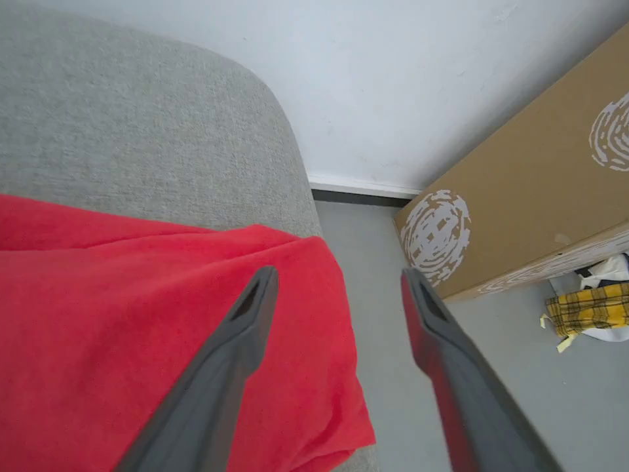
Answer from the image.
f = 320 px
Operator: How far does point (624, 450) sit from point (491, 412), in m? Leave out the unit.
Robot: 1.115
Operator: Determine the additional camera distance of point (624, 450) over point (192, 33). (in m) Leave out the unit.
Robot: 0.325
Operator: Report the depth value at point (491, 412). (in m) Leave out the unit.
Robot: 0.059
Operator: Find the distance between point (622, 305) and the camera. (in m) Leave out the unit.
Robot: 0.734
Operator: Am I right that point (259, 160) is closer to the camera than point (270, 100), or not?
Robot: Yes
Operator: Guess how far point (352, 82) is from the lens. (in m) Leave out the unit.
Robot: 0.496
